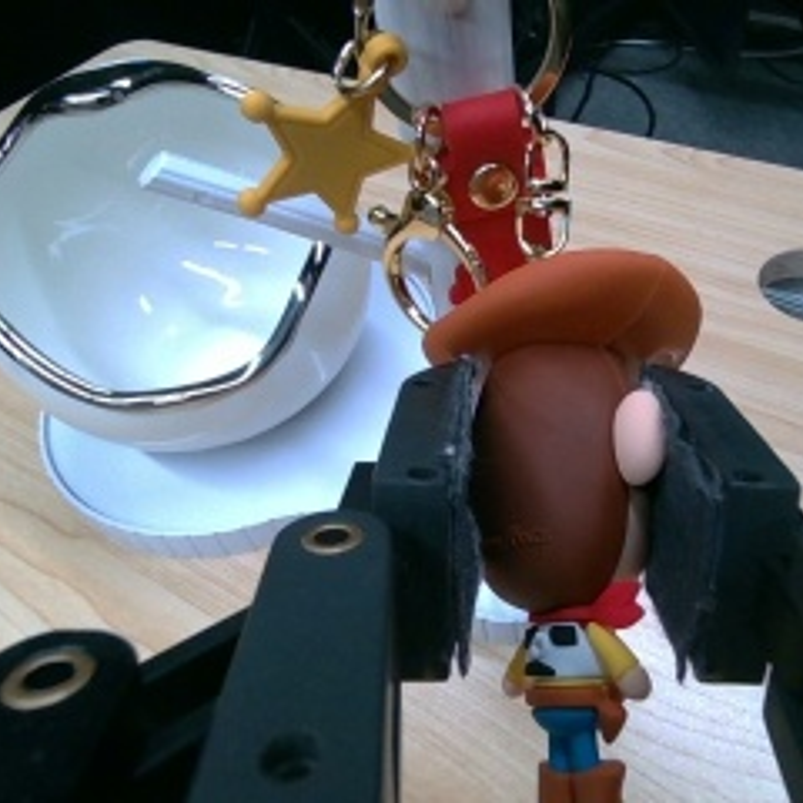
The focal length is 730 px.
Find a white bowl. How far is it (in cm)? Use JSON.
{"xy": [168, 316], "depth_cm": 29.3}
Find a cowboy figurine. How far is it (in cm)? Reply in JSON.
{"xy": [590, 312], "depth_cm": 9.7}
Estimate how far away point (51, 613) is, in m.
0.254
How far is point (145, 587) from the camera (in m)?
0.258
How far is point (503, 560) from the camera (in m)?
0.092
